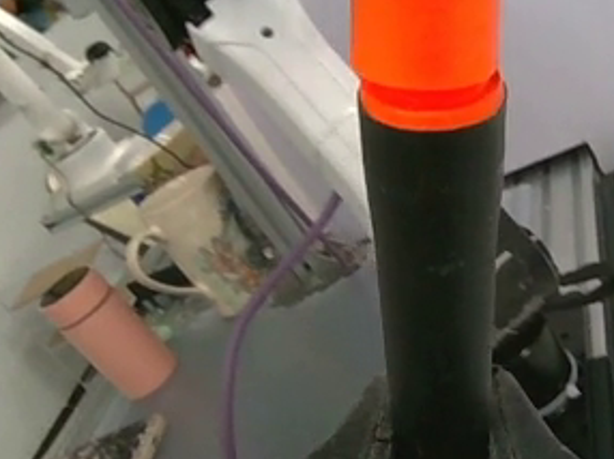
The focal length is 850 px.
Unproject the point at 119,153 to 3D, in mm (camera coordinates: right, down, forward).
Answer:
(-288, -118, 1404)

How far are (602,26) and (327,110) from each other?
0.331m

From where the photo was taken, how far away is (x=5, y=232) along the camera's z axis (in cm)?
283.6

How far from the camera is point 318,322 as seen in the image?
2.626ft

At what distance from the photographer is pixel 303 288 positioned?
866 mm

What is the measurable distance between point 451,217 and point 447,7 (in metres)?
0.022

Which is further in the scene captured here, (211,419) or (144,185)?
(144,185)

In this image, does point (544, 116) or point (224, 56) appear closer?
point (224, 56)

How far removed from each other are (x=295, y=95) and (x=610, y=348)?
0.263 meters

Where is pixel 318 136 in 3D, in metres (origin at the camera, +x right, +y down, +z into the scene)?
(0.008, -0.052, 0.484)

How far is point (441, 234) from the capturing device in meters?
0.089

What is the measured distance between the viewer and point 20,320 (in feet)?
9.037

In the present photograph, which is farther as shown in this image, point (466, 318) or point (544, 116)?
point (544, 116)

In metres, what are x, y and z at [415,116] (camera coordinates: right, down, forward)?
(0.011, -0.011, 0.081)

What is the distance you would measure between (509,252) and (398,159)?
0.386 m

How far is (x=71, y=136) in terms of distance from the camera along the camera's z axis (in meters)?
1.430

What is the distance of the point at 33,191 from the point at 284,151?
2.334 meters

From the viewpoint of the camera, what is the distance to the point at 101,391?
946 mm

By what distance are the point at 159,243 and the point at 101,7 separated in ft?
0.781

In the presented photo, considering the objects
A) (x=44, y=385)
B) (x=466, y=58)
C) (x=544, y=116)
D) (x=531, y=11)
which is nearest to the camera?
(x=466, y=58)

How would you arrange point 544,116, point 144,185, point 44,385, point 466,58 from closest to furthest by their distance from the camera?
point 466,58 < point 544,116 < point 144,185 < point 44,385

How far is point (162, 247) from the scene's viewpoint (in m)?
0.891

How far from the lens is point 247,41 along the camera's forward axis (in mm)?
497
